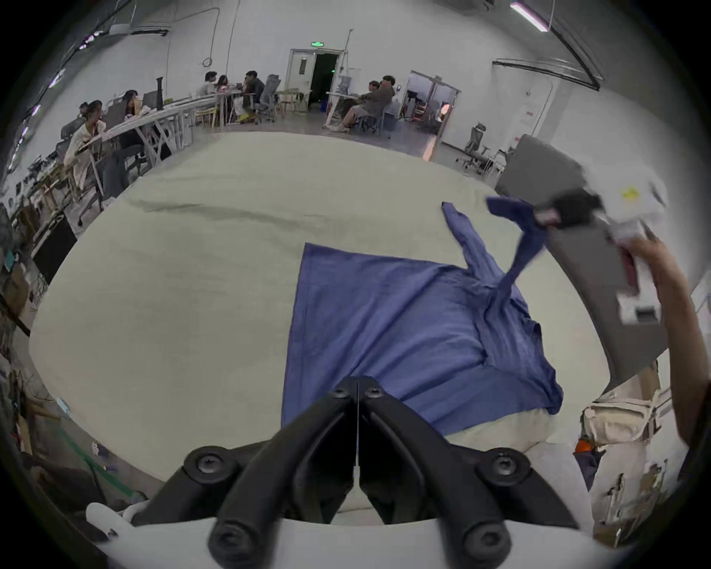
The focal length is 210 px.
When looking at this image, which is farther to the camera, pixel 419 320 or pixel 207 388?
pixel 419 320

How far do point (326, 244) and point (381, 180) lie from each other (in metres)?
0.44

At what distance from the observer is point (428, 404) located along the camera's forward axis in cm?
25.6

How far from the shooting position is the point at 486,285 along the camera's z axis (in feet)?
1.48

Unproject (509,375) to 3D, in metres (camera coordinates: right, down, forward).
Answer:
(0.287, 0.169, 0.303)

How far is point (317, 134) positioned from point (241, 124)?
1.82 meters

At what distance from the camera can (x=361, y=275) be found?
38.7 cm

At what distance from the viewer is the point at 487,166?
4153mm

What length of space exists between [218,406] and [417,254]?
469 millimetres

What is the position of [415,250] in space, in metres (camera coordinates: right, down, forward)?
(0.138, -0.080, 0.473)

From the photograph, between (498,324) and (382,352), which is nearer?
(382,352)

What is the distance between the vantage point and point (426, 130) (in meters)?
5.73

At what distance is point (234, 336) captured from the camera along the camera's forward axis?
0.26 m

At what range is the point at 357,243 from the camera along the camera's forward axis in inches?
17.42

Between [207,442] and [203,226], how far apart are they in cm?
41.6

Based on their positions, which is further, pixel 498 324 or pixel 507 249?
pixel 507 249

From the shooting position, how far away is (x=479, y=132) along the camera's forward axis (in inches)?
134.45

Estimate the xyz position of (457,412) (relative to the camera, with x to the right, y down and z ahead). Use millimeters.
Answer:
(152, 189, 254)

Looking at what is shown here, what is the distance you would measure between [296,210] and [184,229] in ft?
0.90

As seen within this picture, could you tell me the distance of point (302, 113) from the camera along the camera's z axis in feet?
14.32

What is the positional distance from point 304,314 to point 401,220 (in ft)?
1.25

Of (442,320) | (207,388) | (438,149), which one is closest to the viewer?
(207,388)

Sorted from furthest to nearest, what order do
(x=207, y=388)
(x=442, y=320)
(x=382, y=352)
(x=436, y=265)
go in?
(x=436, y=265)
(x=442, y=320)
(x=382, y=352)
(x=207, y=388)
